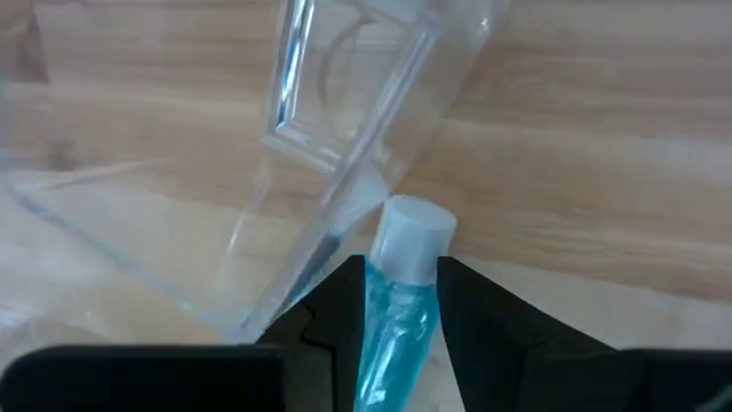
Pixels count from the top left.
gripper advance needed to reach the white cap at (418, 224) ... 15 millimeters.
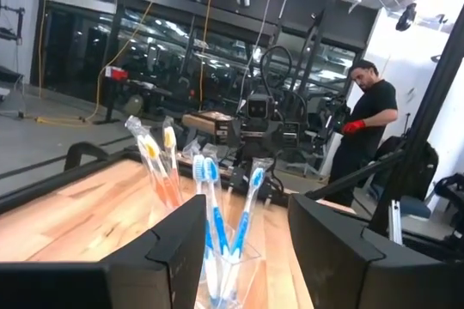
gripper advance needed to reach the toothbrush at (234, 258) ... 186 millimeters.
